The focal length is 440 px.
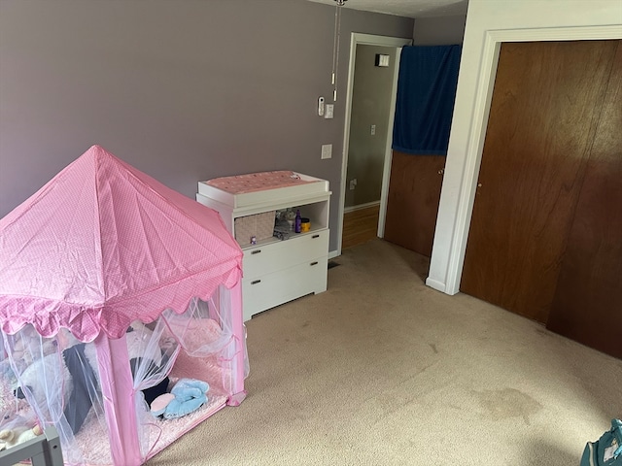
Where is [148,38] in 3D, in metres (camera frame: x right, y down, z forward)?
(-0.96, -1.15, 2.60)

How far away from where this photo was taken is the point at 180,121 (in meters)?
2.86

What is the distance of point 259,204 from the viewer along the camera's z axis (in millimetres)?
2953

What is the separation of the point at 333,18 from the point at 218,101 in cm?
120

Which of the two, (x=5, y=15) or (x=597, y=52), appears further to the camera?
(x=597, y=52)

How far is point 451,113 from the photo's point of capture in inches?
152

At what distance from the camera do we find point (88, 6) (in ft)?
7.74

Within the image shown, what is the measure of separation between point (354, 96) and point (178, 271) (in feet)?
12.0

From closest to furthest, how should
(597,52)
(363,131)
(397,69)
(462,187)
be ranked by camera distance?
(597,52), (462,187), (397,69), (363,131)

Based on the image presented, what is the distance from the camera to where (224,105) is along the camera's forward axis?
3047mm

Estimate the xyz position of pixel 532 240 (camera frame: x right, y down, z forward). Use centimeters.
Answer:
(157, 5, 313)

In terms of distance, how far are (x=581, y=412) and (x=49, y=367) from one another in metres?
2.60

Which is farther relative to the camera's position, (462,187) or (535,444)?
(462,187)

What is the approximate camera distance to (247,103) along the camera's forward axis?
315 cm

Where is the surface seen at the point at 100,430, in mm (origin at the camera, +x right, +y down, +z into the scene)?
(-966, 908, 2031)

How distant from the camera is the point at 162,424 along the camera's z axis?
2.12m

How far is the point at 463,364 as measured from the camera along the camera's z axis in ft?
8.87

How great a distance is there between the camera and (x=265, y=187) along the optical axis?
3047mm

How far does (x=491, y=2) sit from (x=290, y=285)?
2.35m

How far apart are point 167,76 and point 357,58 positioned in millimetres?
2562

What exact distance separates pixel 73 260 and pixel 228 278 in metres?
0.64

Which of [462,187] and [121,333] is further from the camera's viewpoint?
[462,187]

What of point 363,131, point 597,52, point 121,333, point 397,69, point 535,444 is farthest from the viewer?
point 363,131
